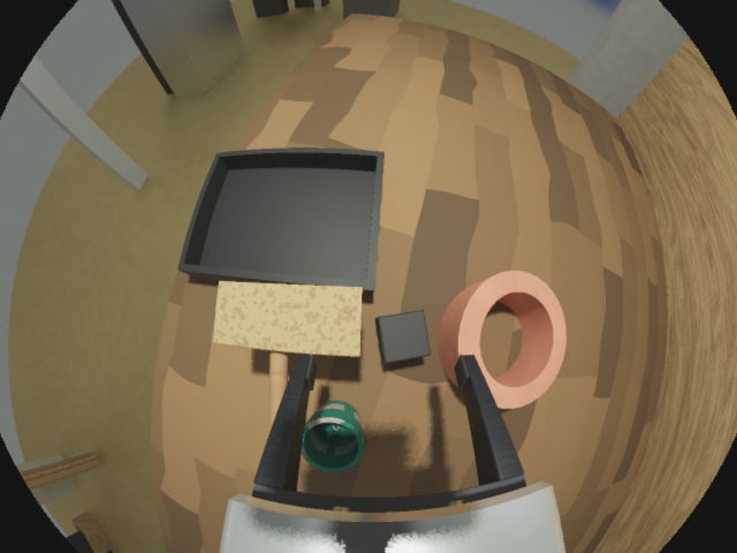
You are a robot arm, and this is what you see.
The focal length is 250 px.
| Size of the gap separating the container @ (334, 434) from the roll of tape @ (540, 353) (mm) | 82 millimetres |
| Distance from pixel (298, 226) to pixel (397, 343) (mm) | 140 millimetres |
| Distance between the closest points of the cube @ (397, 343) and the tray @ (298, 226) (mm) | 20 millimetres |
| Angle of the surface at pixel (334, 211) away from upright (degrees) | 90° |
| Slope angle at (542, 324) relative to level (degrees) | 90° |
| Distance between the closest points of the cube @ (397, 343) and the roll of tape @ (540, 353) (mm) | 17 millimetres |
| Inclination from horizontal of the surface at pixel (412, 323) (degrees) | 0° |
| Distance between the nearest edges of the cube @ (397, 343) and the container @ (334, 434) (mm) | 47 millimetres |
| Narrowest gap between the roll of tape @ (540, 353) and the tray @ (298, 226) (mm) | 66 millimetres |
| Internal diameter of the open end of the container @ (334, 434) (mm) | 38 millimetres |
